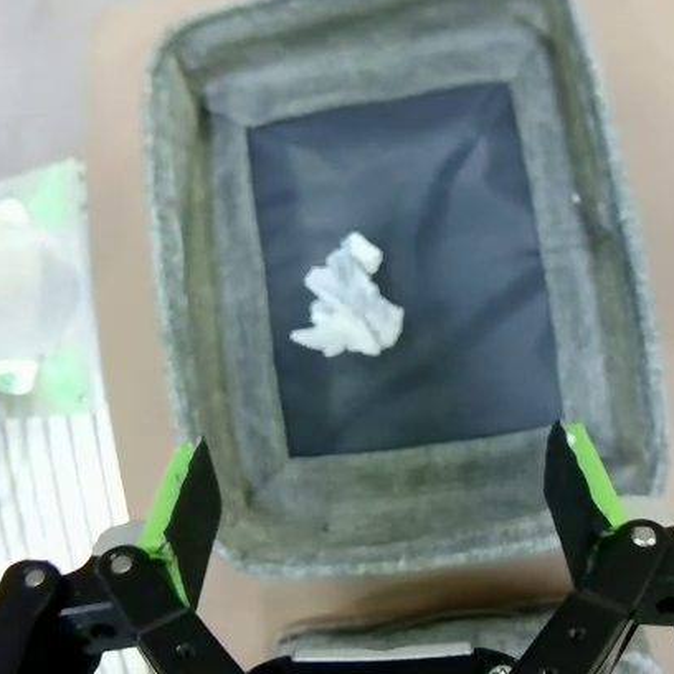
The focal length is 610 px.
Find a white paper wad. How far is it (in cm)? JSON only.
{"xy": [351, 299], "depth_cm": 33.1}
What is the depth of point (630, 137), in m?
0.34
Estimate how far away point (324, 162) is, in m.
0.35
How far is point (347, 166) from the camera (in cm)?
35.3
